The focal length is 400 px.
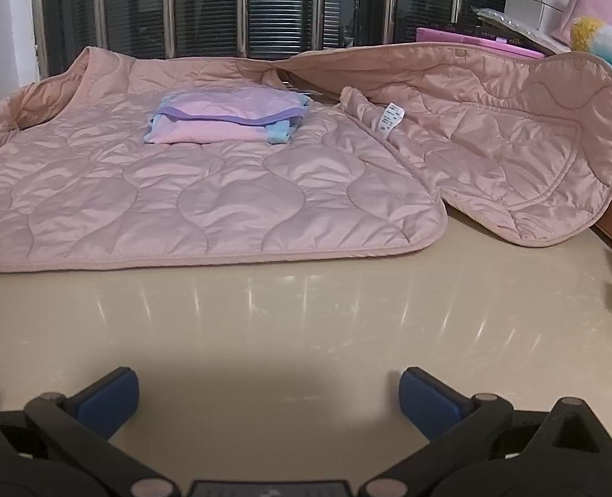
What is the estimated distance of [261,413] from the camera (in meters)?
0.142

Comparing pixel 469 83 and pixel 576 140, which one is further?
pixel 469 83

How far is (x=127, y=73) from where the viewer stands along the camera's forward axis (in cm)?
58.4

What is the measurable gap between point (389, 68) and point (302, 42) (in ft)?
0.867

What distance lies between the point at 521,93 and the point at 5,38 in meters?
0.941

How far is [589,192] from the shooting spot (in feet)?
0.902

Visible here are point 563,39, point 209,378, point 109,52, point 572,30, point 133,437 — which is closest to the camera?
point 133,437

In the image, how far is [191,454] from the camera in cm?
12.4

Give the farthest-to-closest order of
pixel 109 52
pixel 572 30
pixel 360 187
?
1. pixel 109 52
2. pixel 572 30
3. pixel 360 187

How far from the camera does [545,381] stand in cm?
15.9

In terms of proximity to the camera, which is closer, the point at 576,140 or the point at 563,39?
the point at 576,140

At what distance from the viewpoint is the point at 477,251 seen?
9.74 inches

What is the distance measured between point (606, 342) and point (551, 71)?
0.283 m

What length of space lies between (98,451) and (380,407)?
0.115 meters

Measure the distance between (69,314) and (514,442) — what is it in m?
0.197

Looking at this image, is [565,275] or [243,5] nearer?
[565,275]

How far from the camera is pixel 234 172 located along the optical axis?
0.305m

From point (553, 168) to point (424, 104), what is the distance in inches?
8.34

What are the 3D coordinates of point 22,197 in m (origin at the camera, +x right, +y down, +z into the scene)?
(-0.232, -0.047, 0.268)

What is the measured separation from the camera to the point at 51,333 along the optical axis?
16.4 centimetres

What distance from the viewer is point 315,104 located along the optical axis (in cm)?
49.7

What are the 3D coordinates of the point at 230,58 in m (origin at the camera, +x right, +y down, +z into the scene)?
(-0.121, -0.328, 0.620)

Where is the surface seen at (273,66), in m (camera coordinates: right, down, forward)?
(-0.048, -0.300, 0.609)
